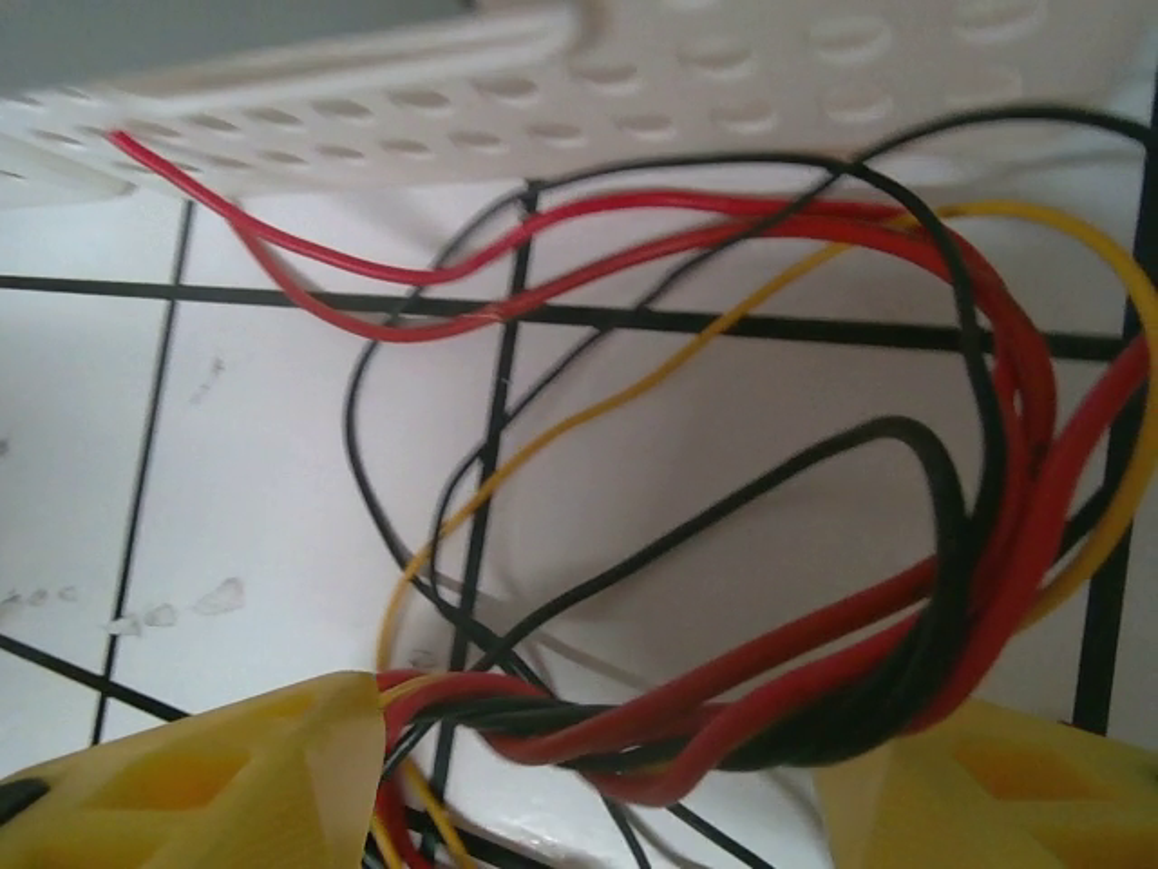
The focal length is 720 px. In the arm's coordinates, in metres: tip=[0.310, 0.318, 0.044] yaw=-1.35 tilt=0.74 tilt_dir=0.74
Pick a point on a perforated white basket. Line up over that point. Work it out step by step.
Perforated white basket: at (525, 89)
Where the gripper would land: (667, 672)
Offset right in the image ~ -0.006 m
Offset up in the image ~ 0.084 m
Image right, in the arm's axes = (cos(yaw), sin(yaw)) = (cos(-1.35), sin(-1.35)) = (0.219, -0.976)
Image up, in the arm's axes = (-sin(yaw), cos(yaw)) = (0.976, 0.219)
Move = offset right * image right + offset up * image up = -0.006 * (0.219, -0.976) + 0.084 * (0.976, 0.219) = (0.081, 0.024) m
Goal = tip + move = (0.310, 0.318) + (0.081, 0.024) = (0.391, 0.342) m
Distance to move = sqrt(0.081**2 + 0.024**2) = 0.084 m
Lined up to begin with (within 0.02 m)? 0.084 >= 0.02, so no
